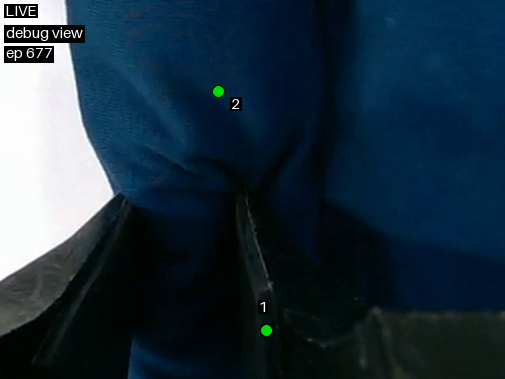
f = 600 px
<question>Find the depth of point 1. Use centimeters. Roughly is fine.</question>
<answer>It's about 7 cm away.</answer>
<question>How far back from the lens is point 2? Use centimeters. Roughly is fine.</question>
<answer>I'd say 11 cm.</answer>
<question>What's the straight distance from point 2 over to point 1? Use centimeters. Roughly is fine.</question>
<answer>Approximately 6 cm.</answer>
